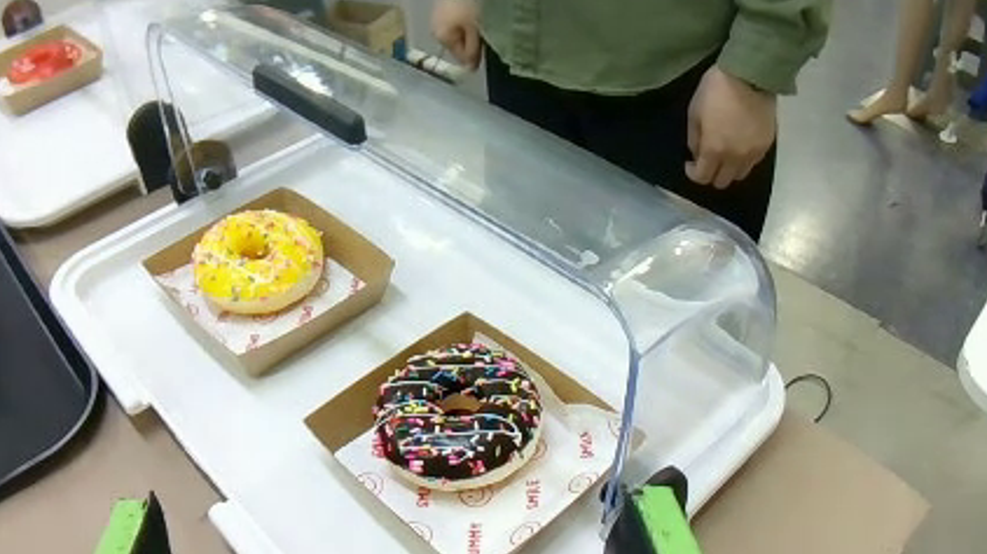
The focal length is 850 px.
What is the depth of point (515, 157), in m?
0.41
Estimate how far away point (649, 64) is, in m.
0.77
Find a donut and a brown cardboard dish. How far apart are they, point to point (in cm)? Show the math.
Donut: at (459, 412), depth ≈ 45.6 cm
Brown cardboard dish: at (344, 248), depth ≈ 60.4 cm
Gap across the image ≈ 11.9 cm
Depth gap = 60.4 - 45.6 = 14.8 cm
Total distance = √(gap across the image² + depth gap²) = √(11.9² + 14.8²) = 19.0 cm
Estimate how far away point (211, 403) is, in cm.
52.0
